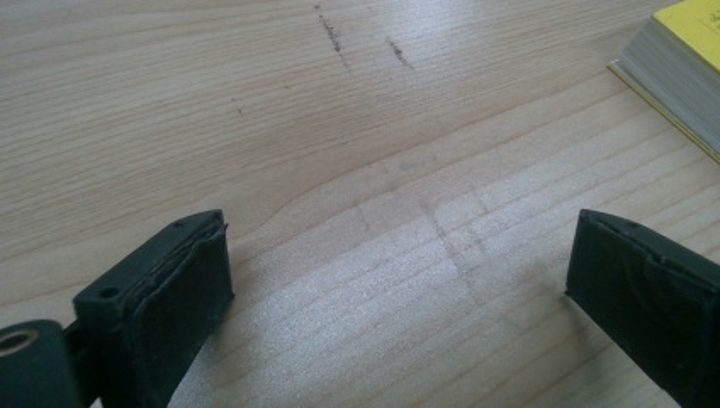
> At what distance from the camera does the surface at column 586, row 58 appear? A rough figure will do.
approx. 0.14 meters
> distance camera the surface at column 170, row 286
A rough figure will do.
approx. 0.06 meters
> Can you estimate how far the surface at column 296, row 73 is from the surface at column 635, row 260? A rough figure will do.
approx. 0.12 meters
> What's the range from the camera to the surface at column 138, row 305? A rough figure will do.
approx. 0.06 meters
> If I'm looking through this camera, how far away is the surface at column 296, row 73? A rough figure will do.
approx. 0.13 meters
